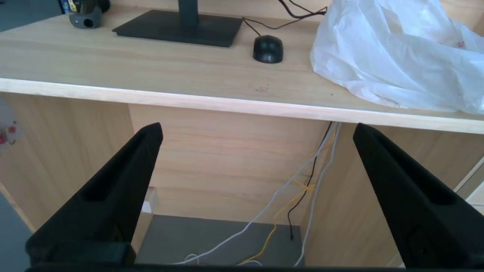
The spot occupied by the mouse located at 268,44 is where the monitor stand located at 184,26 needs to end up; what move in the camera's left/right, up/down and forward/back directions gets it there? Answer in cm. 15.6 centimeters to the right, 7.1 centimeters down and 9.1 centimeters back
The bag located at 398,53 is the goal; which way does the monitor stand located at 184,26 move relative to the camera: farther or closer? closer
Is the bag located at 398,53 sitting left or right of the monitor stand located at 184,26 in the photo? right
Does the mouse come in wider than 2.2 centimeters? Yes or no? yes
